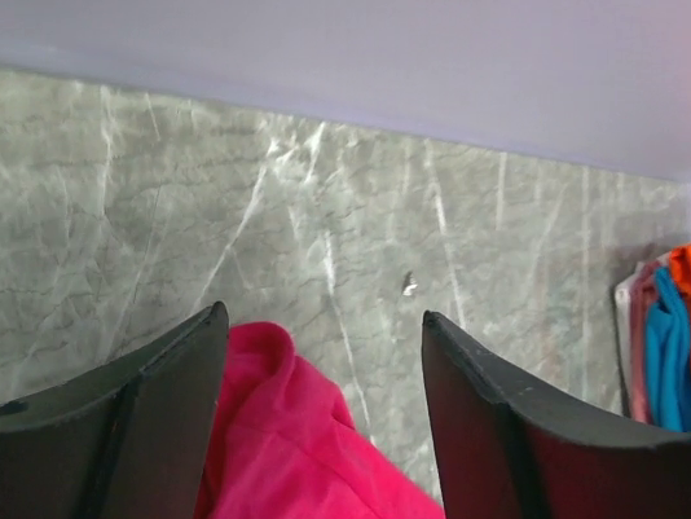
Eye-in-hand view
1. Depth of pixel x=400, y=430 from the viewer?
about 0.281 m
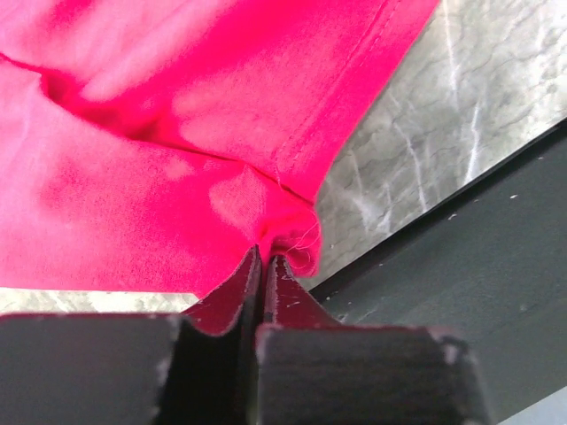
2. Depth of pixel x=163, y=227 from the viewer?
about 0.142 m
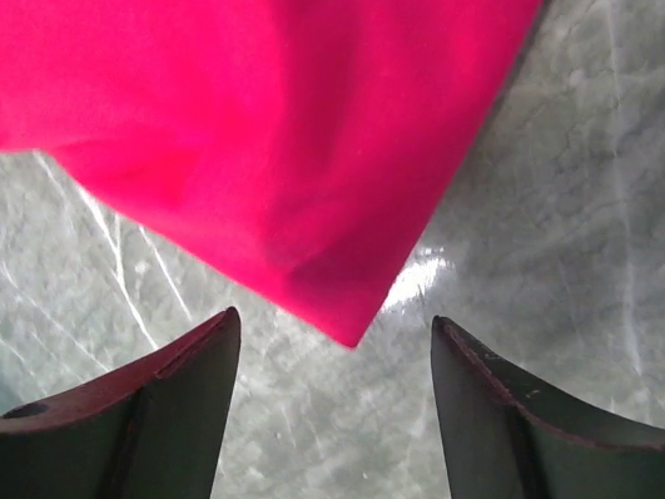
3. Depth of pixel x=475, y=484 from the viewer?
about 0.094 m
